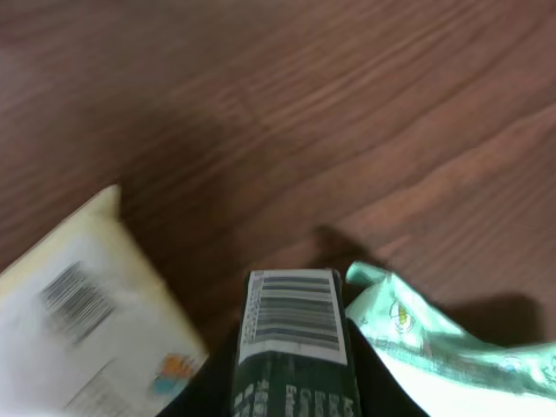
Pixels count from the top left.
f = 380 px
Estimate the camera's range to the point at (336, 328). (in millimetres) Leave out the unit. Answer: 72
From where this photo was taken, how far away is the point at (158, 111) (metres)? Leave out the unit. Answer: 0.186
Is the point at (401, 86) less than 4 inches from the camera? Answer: No
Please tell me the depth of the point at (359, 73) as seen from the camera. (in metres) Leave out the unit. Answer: 0.194
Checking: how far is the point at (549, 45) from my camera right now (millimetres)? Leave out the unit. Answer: 202
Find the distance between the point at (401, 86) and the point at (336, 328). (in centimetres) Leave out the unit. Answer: 15.8
